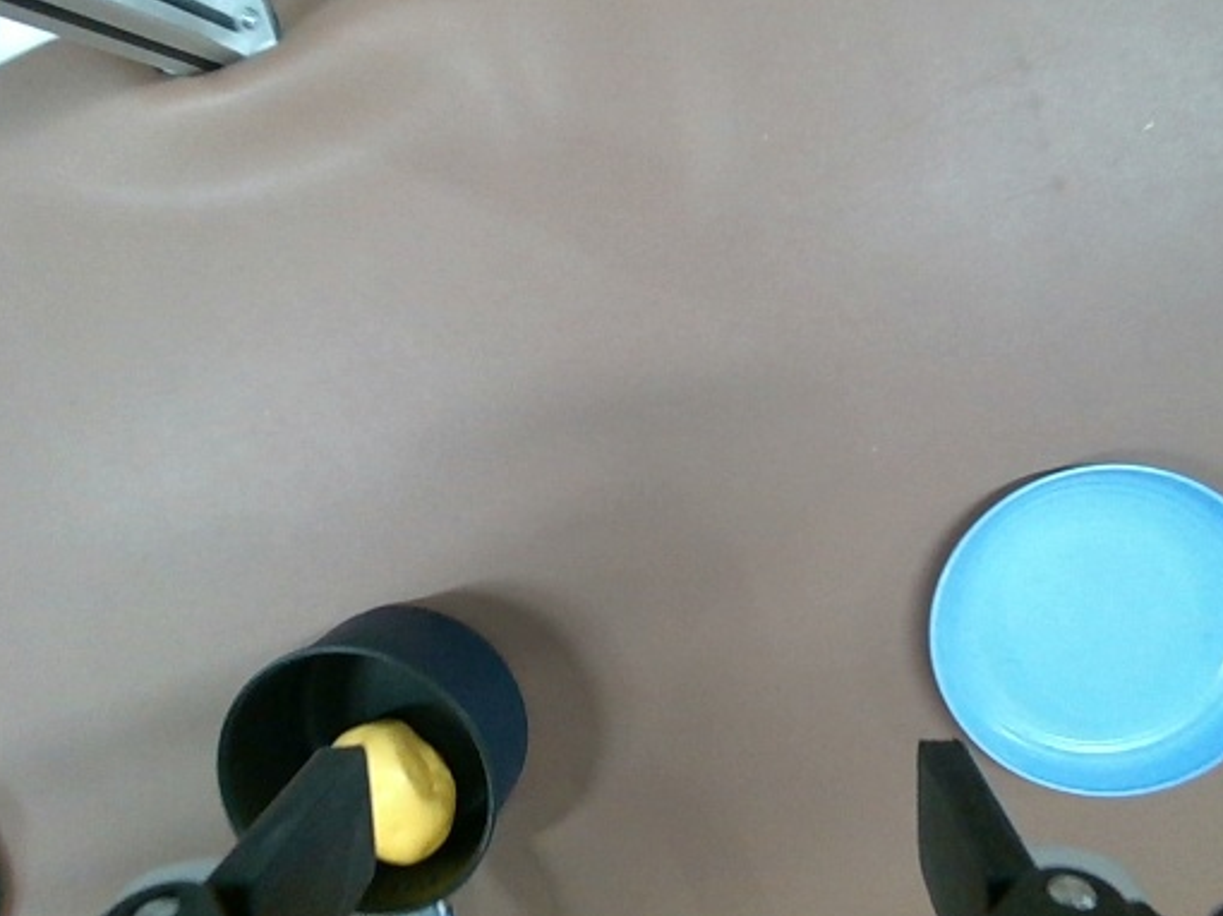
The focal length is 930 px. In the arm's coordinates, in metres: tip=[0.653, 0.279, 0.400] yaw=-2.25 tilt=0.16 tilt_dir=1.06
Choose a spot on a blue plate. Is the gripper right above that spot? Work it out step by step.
Blue plate: at (1113, 624)
Going straight down, the gripper lands at: (785, 425)
Gap right in the picture ≈ 0.191 m
Gap up in the picture ≈ -0.113 m
Picture right, in the arm's axes = (cos(yaw), sin(yaw)) = (cos(-2.25), sin(-2.25)) = (-0.628, -0.778)
Picture up, in the arm's axes = (-sin(yaw), cos(yaw)) = (0.778, -0.628)
Move = gap right · picture right + gap up · picture up = 0.191 · (-0.628, -0.778) + (-0.113) · (0.778, -0.628) = (-0.208, -0.078) m
Goal = tip + move = (0.653, 0.279) + (-0.208, -0.078) = (0.445, 0.201) m
Length of the move = √((-0.208)² + (-0.078)²) = 0.222 m
Lined up (within 0.02 m)? 0.222 ≥ 0.02, so no
